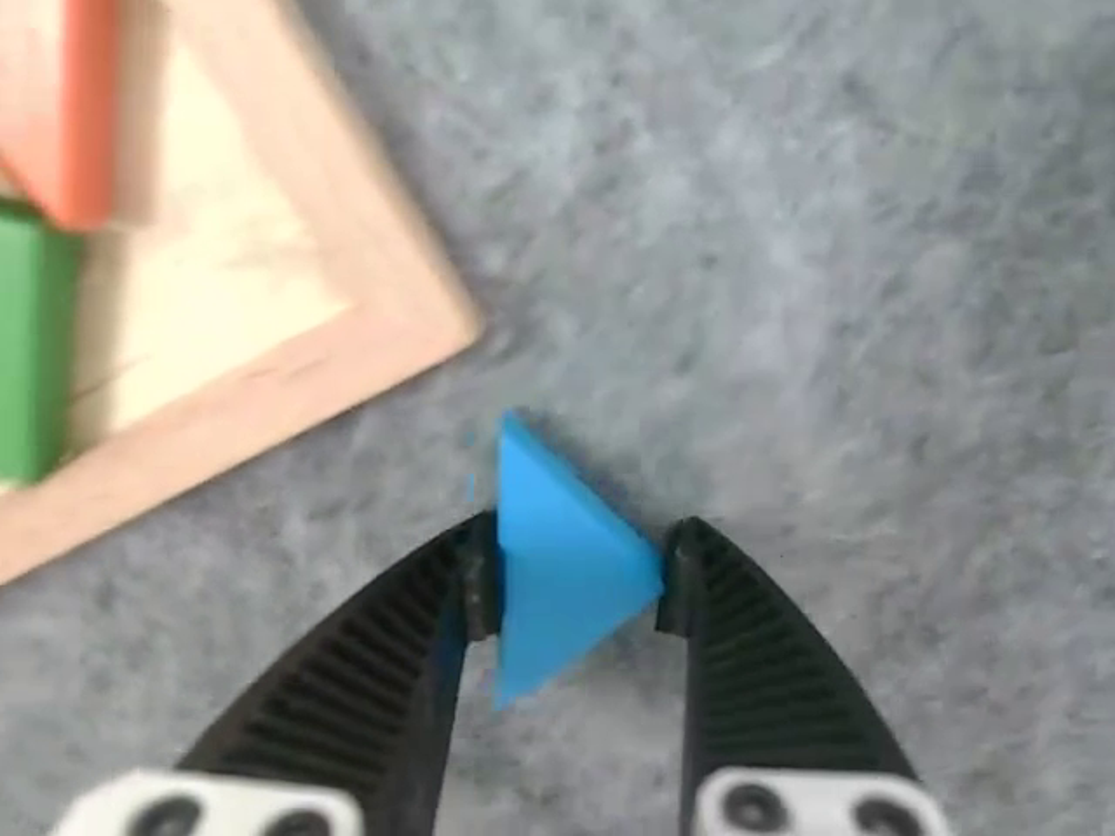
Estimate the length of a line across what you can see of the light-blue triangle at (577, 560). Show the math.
True size ≈ 2.3 cm
Edges: (501, 559), (661, 562)
Size in pixels = √((661 − 501)² + (562 − 559)²) = 160 px
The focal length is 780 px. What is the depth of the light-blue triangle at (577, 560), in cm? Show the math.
Distance = focal length × true size ÷ size in pixels = 780 × 2.3 ÷ 160 = 11.2 cm
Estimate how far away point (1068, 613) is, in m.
0.13
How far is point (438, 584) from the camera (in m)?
0.11
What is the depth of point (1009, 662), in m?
0.13
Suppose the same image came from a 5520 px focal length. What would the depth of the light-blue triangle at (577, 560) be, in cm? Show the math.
Distance = focal length × true size ÷ size in pixels = 5520 × 2.3 ÷ 160 = 79.3 cm
